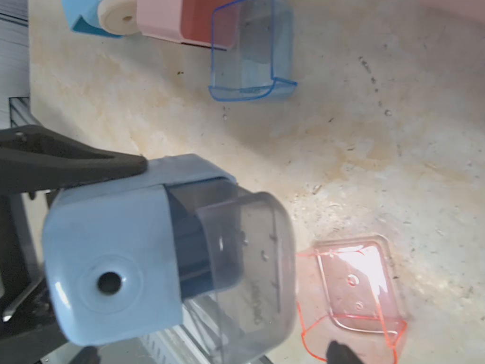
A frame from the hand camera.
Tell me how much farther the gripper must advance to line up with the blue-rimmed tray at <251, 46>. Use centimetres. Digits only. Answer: 17.3
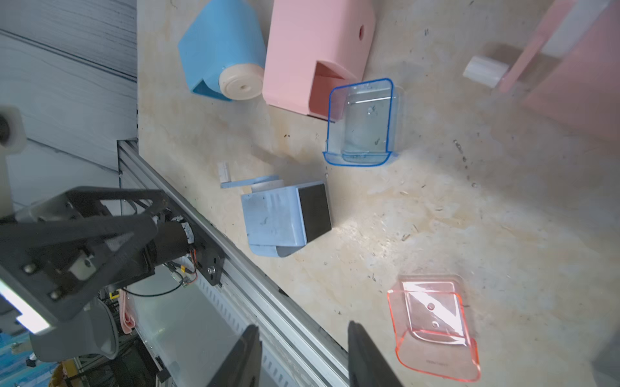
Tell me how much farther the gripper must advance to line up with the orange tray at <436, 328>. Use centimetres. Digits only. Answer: 6.1
